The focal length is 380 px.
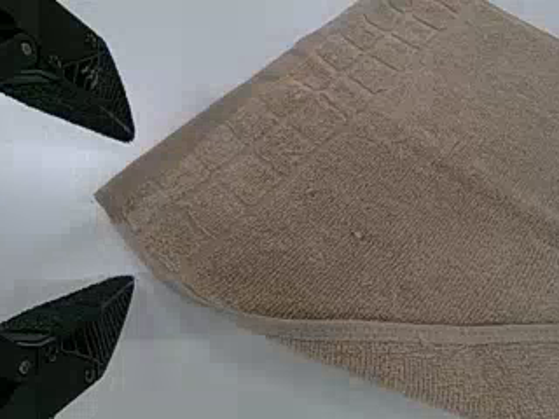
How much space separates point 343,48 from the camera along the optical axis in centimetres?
28.1

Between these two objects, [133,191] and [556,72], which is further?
[556,72]

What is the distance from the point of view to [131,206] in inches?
8.73

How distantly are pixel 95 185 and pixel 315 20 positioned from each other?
202mm

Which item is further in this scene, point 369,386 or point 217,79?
point 217,79

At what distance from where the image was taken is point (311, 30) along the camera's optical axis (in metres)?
0.286

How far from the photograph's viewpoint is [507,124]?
0.265 metres

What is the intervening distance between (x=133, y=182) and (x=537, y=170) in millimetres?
259

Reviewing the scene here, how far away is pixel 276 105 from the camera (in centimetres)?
25.4

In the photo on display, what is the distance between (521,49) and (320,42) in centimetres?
16.2

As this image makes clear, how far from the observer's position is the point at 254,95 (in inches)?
10.17

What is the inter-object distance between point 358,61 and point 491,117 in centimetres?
10.2

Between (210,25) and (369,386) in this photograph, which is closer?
(369,386)

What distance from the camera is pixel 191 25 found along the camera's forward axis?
281mm

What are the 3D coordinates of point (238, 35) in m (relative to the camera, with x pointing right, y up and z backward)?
(-0.031, 0.129, -0.279)

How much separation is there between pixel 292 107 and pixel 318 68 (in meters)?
0.041

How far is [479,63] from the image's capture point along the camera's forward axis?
291mm

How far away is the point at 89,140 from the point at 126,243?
0.076m

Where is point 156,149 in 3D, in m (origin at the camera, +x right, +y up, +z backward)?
(-0.078, 0.038, -0.238)

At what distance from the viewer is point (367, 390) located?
7.68 inches

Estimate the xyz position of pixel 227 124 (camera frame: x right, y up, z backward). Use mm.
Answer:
(-34, 56, -247)
